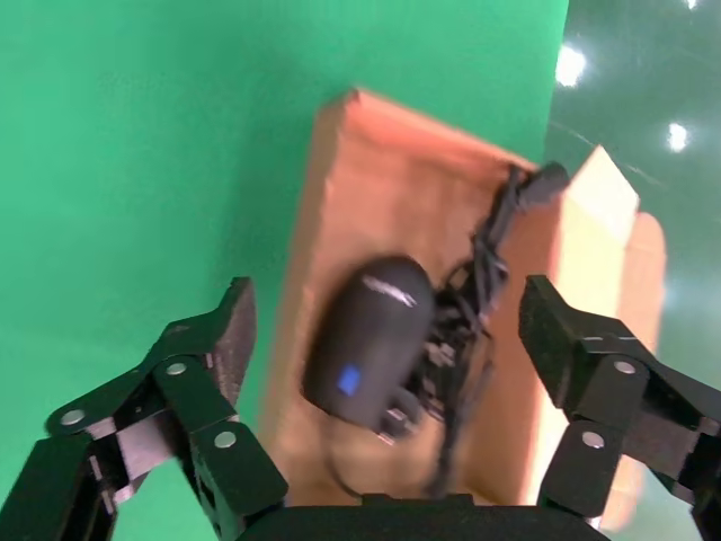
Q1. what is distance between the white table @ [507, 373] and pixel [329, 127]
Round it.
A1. I can't find the white table in this picture.

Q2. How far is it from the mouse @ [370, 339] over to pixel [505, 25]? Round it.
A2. Approximately 0.28 m.

